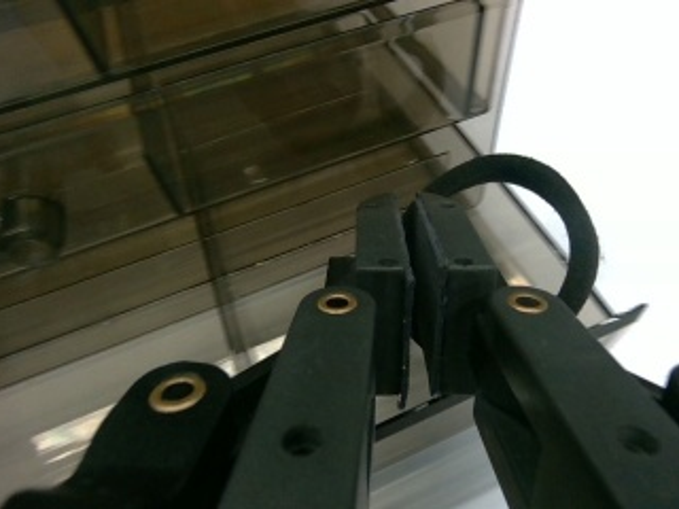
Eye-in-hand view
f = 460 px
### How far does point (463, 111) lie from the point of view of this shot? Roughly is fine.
about 12 cm

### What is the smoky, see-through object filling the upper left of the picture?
A transparent drawer unit

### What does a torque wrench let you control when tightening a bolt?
It lets you control how much turning force is applied to the bolt.

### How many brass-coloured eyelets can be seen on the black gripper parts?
There are three brass-coloured eyelets.

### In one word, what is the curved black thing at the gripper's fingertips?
Handle

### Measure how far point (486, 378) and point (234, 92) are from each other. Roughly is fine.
about 7 cm

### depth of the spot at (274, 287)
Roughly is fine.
about 14 cm

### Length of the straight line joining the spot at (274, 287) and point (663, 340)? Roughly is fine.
about 11 cm

